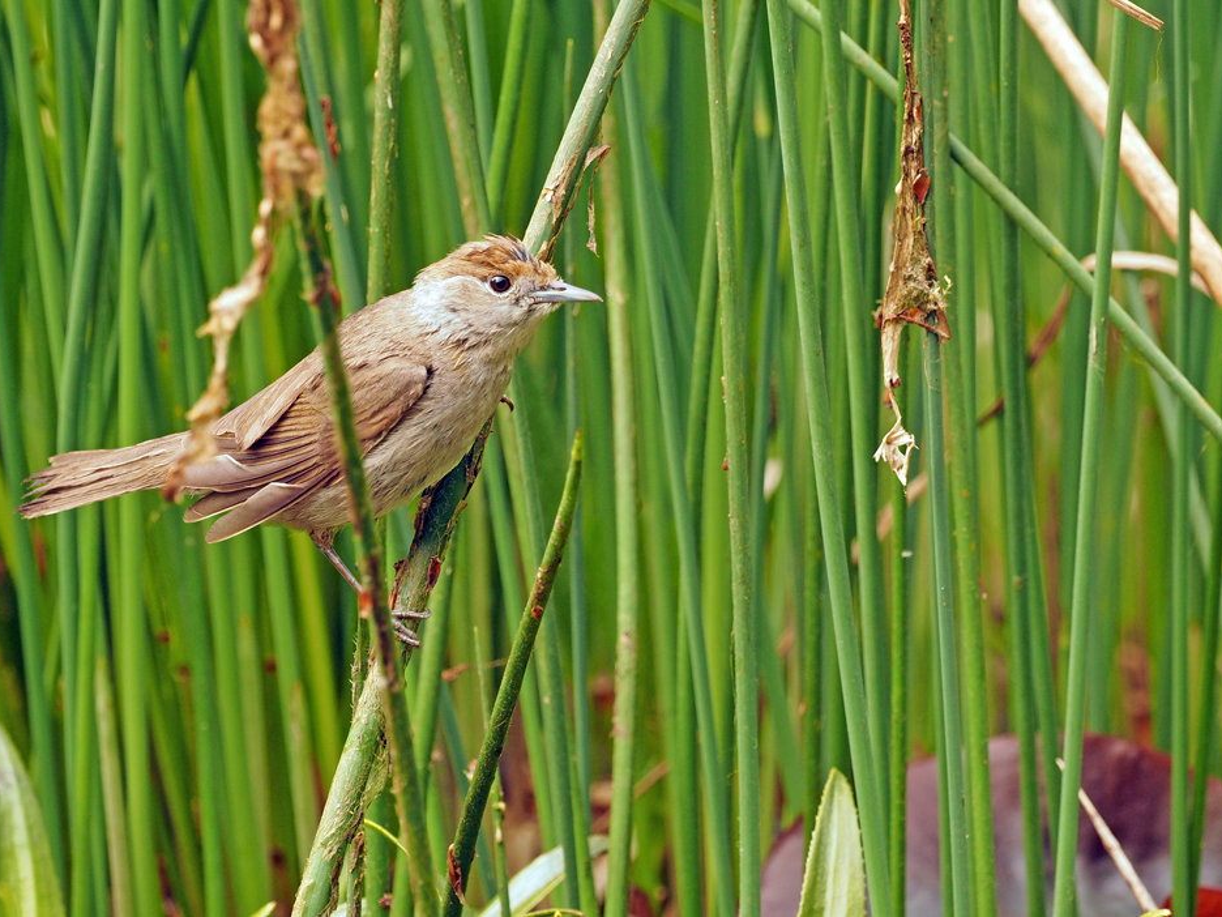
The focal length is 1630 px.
What's the biggest dimension of the small brown bird?
1) 8 cm
2) 13 cm
2
distance camera the small brown bird
1) 10 cm
2) 16 cm
3) 24 cm
4) 36 cm
4
